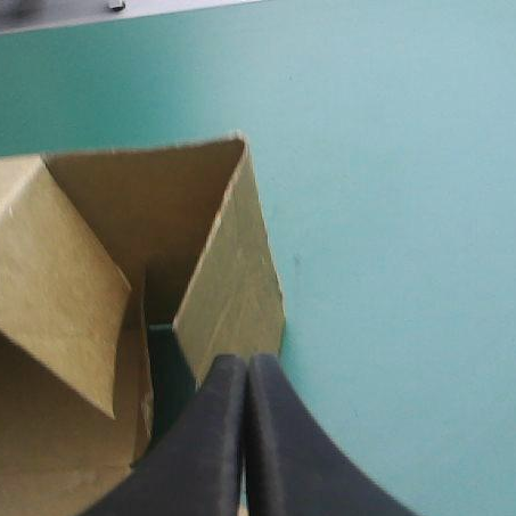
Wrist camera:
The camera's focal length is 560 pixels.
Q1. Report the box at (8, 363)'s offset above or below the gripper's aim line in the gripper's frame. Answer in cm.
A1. down by 15.3

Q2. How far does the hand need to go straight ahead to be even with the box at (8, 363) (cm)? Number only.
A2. 25.3

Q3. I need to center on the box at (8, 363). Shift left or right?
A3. left

